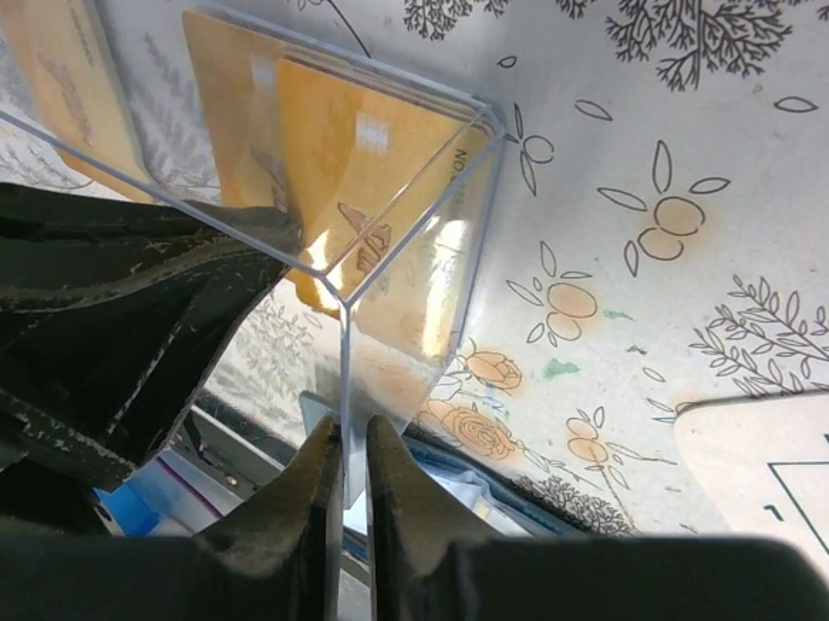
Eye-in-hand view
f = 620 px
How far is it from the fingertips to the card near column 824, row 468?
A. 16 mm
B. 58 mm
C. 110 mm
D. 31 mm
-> C.
